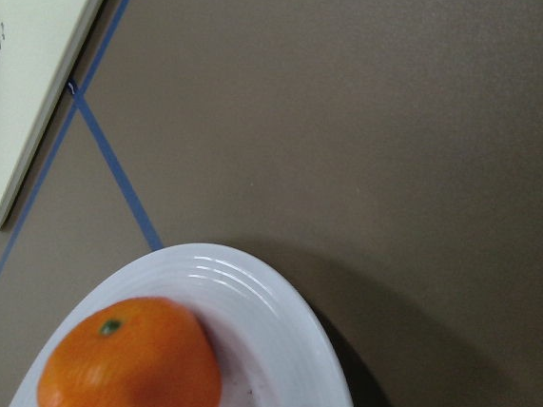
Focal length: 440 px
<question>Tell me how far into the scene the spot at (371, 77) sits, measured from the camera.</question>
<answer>7.1 inches</answer>
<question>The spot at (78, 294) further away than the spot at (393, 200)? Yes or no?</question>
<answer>yes</answer>
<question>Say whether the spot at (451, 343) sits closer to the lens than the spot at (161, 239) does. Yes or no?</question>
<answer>yes</answer>
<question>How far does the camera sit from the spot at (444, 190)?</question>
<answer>6.1 inches</answer>
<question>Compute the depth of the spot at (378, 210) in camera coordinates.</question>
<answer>6.8 inches</answer>
